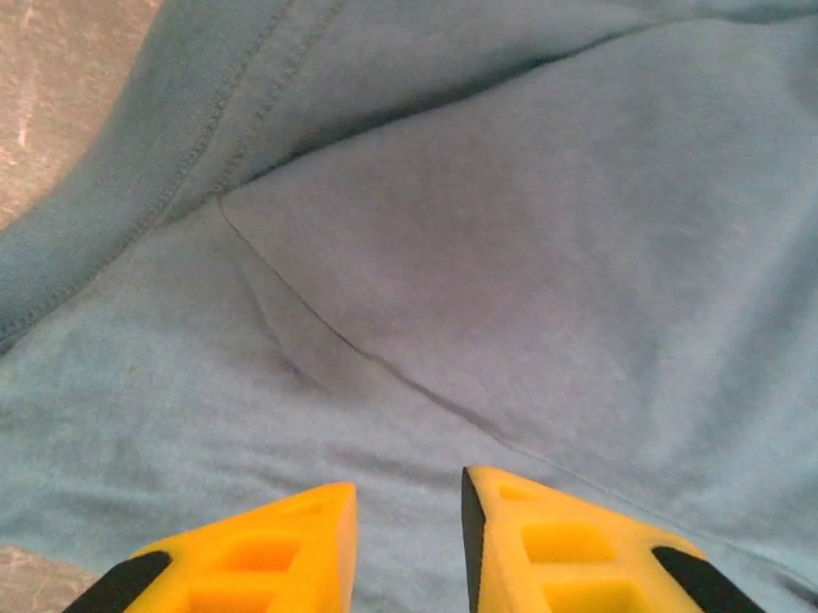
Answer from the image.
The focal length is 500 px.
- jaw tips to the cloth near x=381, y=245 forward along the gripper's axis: 4.3cm.
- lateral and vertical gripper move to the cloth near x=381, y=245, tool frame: 0.7cm left, 3.4cm up.
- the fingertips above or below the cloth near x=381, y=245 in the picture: Below.
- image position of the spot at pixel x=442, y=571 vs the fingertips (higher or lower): Lower.
